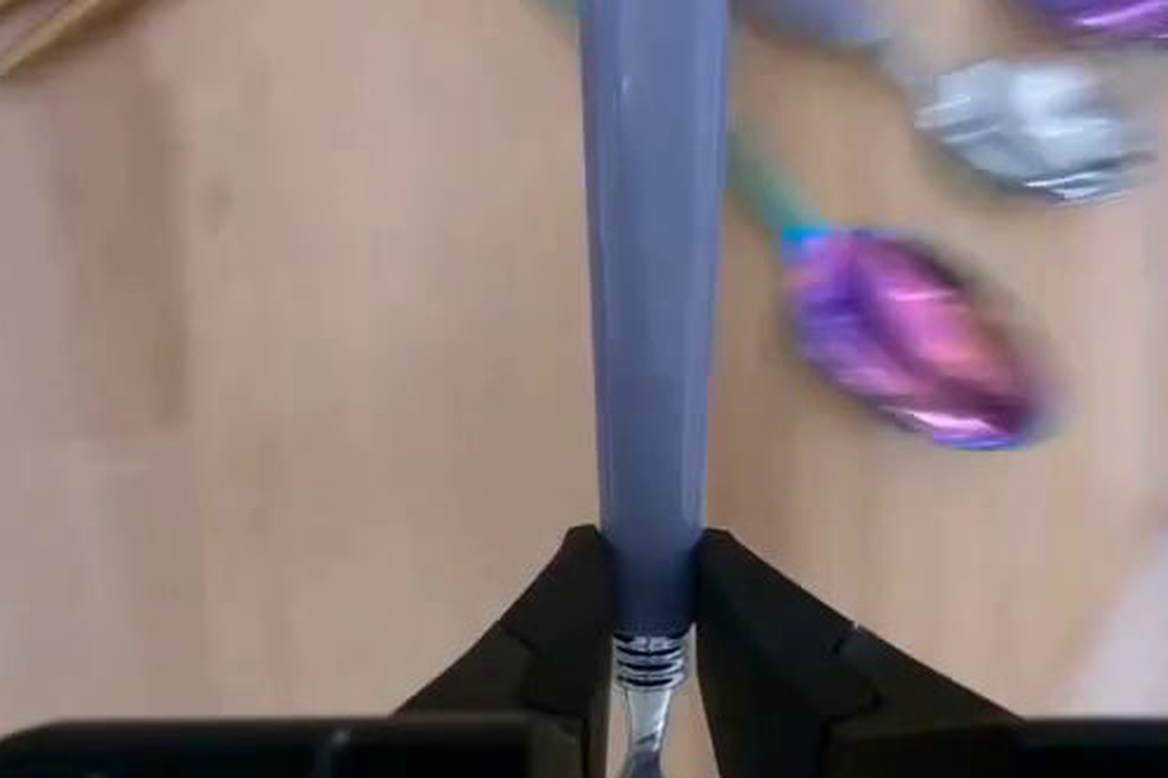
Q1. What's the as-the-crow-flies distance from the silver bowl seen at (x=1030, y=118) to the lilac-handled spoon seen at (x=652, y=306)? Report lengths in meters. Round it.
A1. 0.19

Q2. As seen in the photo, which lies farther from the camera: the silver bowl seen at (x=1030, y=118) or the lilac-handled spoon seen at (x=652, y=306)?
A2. silver bowl

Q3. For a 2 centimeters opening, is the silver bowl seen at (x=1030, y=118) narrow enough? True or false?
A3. false

